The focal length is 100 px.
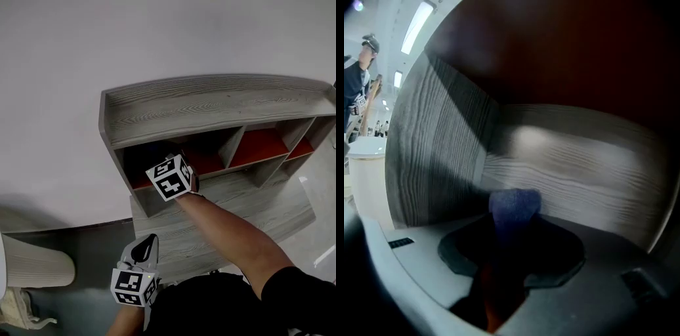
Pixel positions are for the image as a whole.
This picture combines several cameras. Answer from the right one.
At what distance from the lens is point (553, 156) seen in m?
0.116

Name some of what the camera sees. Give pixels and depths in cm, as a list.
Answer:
- dark blue cloth (515, 203): 7.7 cm

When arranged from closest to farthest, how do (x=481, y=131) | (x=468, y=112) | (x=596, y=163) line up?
(x=596, y=163), (x=468, y=112), (x=481, y=131)

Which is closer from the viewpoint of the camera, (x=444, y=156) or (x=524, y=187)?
(x=444, y=156)

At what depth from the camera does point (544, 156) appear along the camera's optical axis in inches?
4.80

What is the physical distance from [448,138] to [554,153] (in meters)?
0.129

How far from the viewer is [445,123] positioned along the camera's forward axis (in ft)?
0.308

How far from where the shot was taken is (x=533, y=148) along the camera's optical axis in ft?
0.423

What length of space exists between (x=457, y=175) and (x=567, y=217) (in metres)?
0.156

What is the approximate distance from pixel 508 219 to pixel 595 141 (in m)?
0.124

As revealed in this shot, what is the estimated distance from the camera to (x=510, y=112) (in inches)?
5.71

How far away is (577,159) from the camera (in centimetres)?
10.3

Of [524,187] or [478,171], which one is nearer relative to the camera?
[524,187]

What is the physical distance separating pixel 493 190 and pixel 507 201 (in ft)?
0.283

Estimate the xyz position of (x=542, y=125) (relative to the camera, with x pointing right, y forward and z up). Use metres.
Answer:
(0.040, 0.122, 0.056)

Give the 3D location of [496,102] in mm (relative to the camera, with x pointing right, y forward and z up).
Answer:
(-26, 145, 108)

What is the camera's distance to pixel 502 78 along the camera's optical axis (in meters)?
0.088

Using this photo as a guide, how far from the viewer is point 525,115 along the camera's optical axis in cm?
13.3
